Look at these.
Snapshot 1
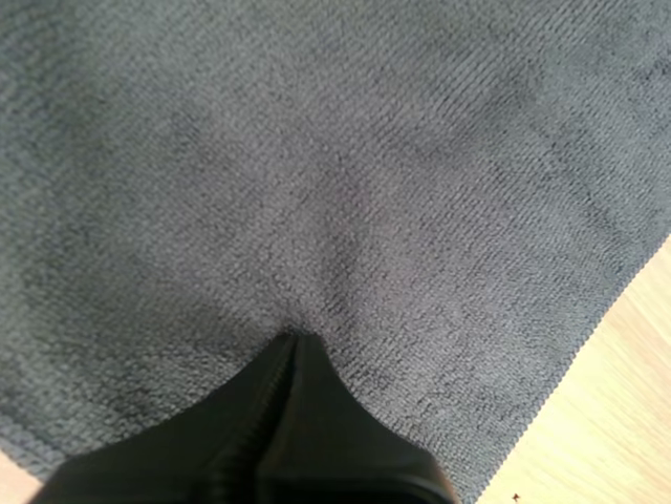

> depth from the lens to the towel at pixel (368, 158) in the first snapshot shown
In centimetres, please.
about 12.1 cm
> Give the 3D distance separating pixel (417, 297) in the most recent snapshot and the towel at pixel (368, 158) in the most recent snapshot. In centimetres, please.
about 4.5 cm
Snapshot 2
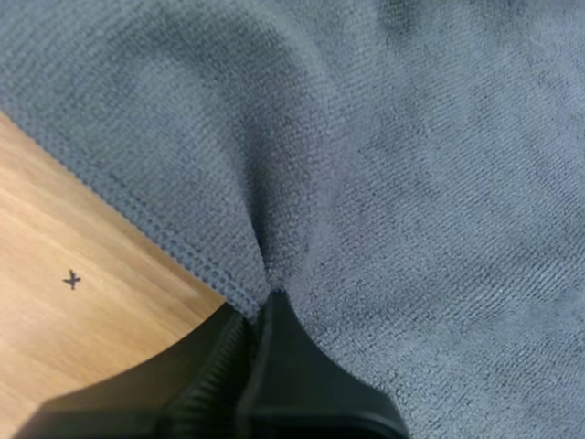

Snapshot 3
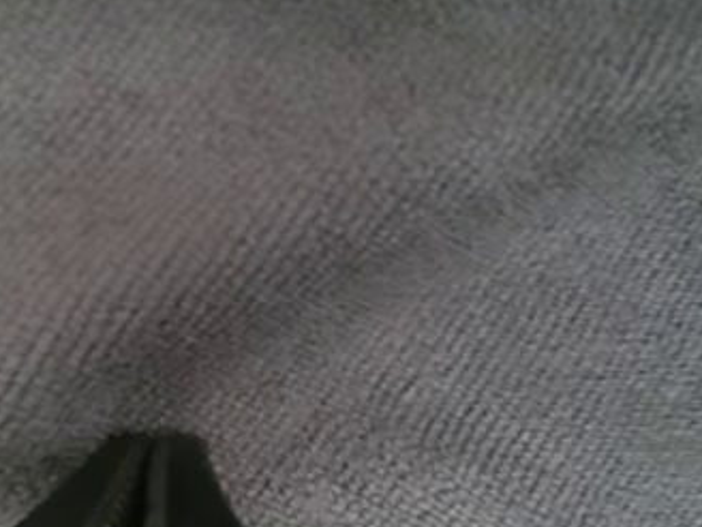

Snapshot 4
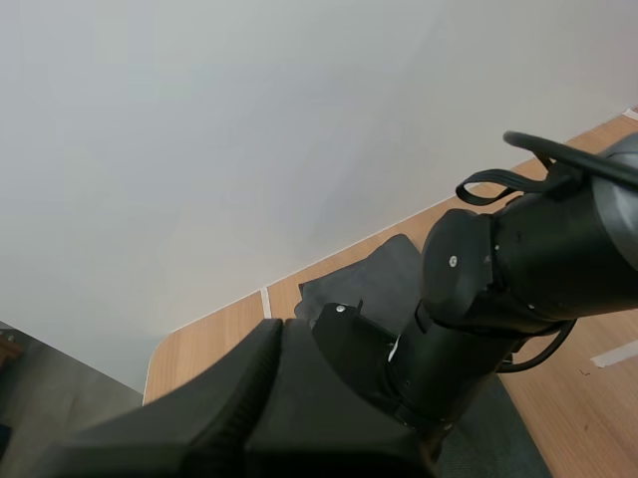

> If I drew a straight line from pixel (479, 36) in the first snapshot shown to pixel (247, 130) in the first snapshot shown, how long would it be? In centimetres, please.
about 7.8 cm
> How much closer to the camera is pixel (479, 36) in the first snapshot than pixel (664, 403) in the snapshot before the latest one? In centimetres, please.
2.1 cm
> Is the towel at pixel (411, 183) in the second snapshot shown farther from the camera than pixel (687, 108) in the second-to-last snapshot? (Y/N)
N
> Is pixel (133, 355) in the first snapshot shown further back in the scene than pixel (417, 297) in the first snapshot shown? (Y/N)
N
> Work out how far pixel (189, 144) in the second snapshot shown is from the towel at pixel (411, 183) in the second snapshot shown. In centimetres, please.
about 8.0 cm
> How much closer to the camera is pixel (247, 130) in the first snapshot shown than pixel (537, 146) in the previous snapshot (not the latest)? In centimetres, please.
3.6 cm
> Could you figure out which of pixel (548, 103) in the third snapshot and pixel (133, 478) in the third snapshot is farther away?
pixel (548, 103) in the third snapshot
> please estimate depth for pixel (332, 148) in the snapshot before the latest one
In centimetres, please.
about 13.1 cm
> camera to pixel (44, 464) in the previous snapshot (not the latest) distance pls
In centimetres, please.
about 11.4 cm
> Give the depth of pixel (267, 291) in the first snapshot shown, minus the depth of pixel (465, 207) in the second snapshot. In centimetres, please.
-2.6 cm
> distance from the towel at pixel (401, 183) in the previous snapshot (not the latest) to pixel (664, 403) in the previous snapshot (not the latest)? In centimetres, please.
about 5.8 cm
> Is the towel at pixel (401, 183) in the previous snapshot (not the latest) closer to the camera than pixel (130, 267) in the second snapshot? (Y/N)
N
